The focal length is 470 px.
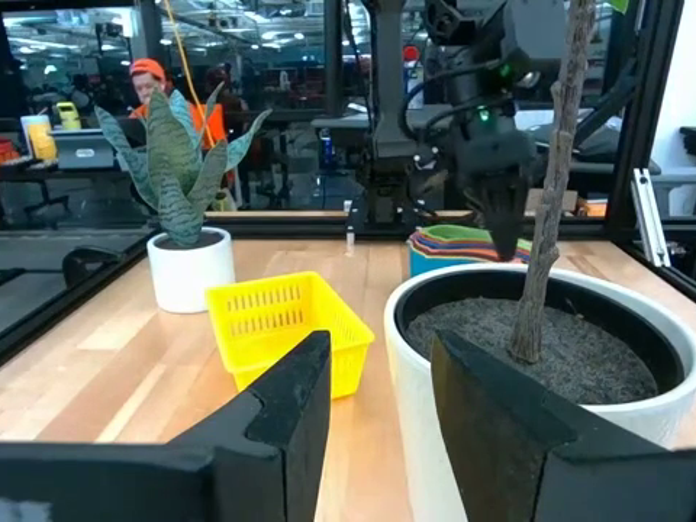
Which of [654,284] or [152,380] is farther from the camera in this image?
[654,284]

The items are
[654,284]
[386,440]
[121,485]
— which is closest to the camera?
[121,485]

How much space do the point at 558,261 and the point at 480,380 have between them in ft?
2.104

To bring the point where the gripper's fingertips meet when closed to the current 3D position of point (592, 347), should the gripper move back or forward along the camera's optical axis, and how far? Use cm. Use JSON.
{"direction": "forward", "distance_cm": 11.6}

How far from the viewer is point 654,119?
672 mm

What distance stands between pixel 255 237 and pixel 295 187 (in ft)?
8.819

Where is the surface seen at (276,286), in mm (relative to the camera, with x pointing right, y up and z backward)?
(-72, -26, -471)

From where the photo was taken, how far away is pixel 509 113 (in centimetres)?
44.8

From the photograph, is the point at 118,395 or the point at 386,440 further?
the point at 118,395

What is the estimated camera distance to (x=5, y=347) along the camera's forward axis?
44.5 cm

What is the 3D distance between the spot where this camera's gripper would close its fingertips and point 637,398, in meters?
0.143

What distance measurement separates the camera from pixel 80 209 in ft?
11.881

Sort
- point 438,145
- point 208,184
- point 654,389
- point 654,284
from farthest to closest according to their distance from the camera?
point 654,284, point 208,184, point 438,145, point 654,389

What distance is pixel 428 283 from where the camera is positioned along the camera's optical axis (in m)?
0.266

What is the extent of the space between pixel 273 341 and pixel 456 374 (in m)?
0.396

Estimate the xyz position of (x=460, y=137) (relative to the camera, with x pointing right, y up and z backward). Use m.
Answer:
(0.103, 0.114, -0.435)

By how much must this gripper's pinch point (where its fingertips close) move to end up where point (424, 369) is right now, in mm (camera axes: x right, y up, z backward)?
(22, -22, -73)

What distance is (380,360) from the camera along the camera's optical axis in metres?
0.438

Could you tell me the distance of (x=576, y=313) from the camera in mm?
247

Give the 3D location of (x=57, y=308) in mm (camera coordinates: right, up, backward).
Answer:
(-331, -54, -522)

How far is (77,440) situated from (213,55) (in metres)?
3.467

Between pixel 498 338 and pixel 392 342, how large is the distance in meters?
0.069

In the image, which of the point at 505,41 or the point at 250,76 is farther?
the point at 250,76

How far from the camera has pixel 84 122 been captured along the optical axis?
2239mm

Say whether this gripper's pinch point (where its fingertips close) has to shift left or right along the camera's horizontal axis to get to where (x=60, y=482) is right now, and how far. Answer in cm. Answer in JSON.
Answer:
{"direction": "left", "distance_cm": 3.0}

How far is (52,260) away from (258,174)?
1499 millimetres

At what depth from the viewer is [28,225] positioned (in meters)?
3.511
